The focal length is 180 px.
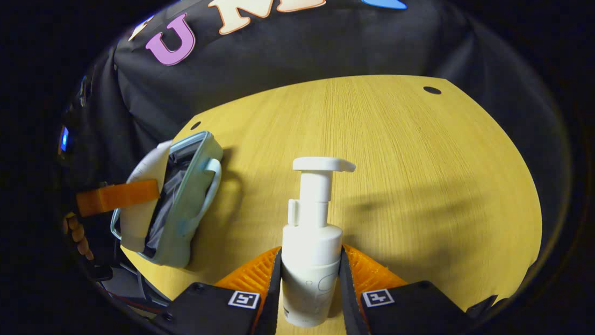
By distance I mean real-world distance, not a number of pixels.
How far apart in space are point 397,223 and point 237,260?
0.762 ft

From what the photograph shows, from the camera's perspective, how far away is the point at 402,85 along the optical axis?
0.40 meters

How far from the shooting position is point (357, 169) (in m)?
0.26

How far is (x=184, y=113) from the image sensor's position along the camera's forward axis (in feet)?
2.42

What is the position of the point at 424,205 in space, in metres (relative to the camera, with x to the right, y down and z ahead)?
(0.166, 0.054, 0.176)

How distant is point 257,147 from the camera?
38.1cm

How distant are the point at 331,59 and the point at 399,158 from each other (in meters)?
0.48

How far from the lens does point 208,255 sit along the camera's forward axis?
0.758 ft

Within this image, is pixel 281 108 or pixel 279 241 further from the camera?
pixel 281 108

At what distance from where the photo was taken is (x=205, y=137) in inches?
12.93

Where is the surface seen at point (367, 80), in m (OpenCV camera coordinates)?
(0.222, -0.331, 0.468)

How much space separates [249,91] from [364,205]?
0.66m

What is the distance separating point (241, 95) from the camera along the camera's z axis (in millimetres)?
656

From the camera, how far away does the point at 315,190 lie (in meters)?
0.11

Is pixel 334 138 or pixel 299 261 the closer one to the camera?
pixel 299 261

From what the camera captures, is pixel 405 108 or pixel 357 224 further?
pixel 405 108

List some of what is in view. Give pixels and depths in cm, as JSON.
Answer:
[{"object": "white pump bottle", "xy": [310, 249], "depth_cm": 10.0}]

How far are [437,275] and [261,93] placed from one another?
763 millimetres
